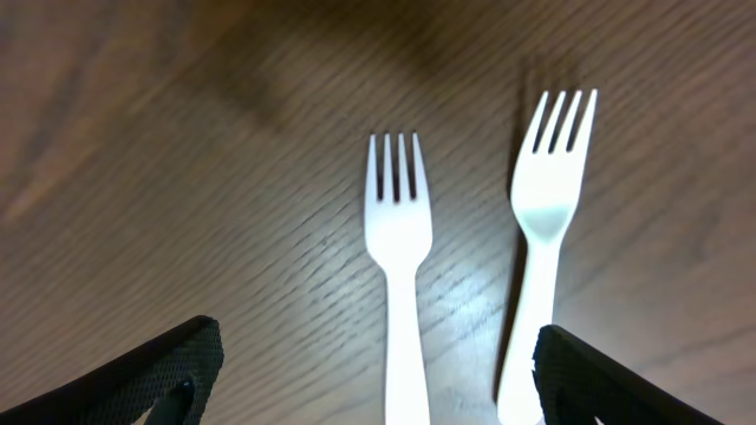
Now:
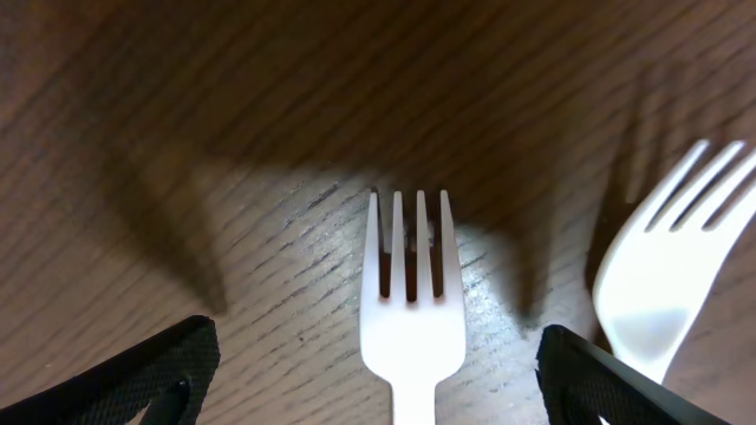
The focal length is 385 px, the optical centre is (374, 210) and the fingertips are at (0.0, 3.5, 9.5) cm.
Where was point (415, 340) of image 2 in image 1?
[399, 228]
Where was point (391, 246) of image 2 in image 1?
[383, 170]
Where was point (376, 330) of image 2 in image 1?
[376, 226]
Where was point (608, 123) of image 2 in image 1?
[506, 90]
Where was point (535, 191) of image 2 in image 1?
[468, 133]
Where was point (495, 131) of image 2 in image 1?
[443, 95]
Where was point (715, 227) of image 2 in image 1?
[572, 148]
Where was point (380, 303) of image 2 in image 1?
[378, 203]
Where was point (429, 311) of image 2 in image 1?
[407, 205]
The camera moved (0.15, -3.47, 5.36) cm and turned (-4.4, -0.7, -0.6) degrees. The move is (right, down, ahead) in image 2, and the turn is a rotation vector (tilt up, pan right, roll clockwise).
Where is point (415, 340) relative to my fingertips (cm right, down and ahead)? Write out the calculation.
In image 1: (399, 228)
Lens distortion: small
With the camera's turn undone = (399, 228) rotated by (4.4, 0.7, 0.6) degrees = (404, 199)
Disparity in y = 199 - 340 = -141 px
Pixels from centre = 199 - 210 = -11 px
Depth = (focal length * move down - pixels from centre * move ahead) / disparity = (385 * (-3.47) - (-11) * 5.36) / (-141) = (-1335.95 - (-58.96)) / (-141) = -1276.99 / (-141) = 9.1 cm
Right of the camera = (x - centre x) * depth / focal length = (415 - 374) * 9.1 / 385 = 1.0 cm
Down from the camera = (y - centre y) * depth / focal length = (340 - 210) * 9.1 / 385 = 3.1 cm
From the fingertips = (right, down, depth) - fingertips = (1.0, 3.1, 9.1) - (0.0, 3.5, 9.5) = (1.0, -0.4, -0.4) cm
Between the fingers? yes
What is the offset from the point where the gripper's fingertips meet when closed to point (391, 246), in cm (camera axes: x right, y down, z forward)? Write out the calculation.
In image 1: (383, 170)
Lens distortion: small
With the camera's turn undone = (383, 170) rotated by (4.4, 0.7, 0.6) degrees = (388, 140)
Disparity in y = 140 - 246 = -106 px
Pixels from centre = 140 - 210 = -70 px
Depth = (focal length * move down - pixels from centre * move ahead) / disparity = (385 * (-3.47) - (-70) * 5.36) / (-106) = (-1335.95 - (-375.2)) / (-106) = -960.75 / (-106) = 9.1 cm
Right of the camera = (x - centre x) * depth / focal length = (391 - 374) * 9.1 / 385 = 0.4 cm
Down from the camera = (y - centre y) * depth / focal length = (246 - 210) * 9.1 / 385 = 0.9 cm
From the fingertips = (right, down, depth) - fingertips = (0.4, 0.9, 9.1) - (0.0, 3.5, 9.5) = (0.4, -2.6, -0.4) cm
Between the fingers? no
